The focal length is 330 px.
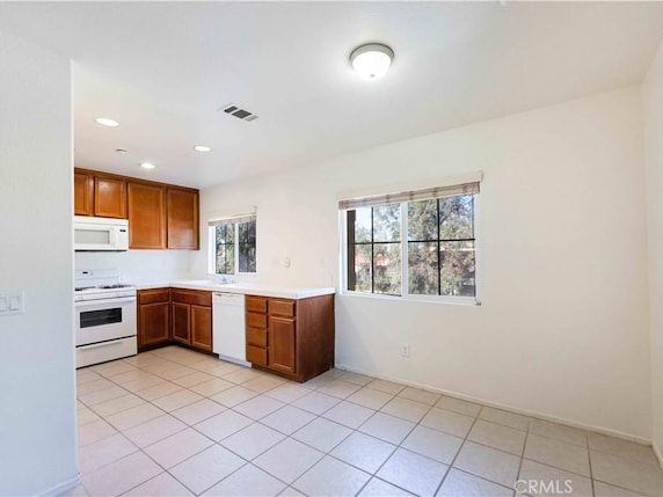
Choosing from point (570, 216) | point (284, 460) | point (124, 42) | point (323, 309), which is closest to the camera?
point (124, 42)

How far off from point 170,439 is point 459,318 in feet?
7.91

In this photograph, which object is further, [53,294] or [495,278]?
[495,278]

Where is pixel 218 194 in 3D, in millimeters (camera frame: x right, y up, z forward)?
(-1725, 832, 5062)

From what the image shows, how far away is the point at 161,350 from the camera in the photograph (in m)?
4.45

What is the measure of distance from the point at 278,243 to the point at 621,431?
3.52 m

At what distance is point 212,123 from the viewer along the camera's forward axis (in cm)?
275

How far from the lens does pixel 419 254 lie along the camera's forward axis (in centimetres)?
322

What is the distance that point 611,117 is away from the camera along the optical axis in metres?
2.32

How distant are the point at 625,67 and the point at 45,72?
10.8 ft

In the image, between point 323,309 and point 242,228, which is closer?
point 323,309

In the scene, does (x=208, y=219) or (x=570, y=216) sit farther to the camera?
(x=208, y=219)

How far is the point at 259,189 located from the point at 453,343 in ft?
9.99

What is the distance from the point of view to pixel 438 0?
1.46 meters

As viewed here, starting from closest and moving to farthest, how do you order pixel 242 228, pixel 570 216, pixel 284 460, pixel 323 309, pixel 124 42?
pixel 124 42, pixel 284 460, pixel 570 216, pixel 323 309, pixel 242 228

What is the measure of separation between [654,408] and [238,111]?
3472 mm

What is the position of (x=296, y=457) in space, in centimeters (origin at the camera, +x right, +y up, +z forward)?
(-22, -131, 209)

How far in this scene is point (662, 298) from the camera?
6.47 ft

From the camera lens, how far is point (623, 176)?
7.50 feet

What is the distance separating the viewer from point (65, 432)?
1790 millimetres

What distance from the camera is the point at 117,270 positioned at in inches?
182

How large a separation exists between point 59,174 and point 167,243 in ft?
10.8

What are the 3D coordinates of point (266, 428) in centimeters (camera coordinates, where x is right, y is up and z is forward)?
(-48, -131, 243)
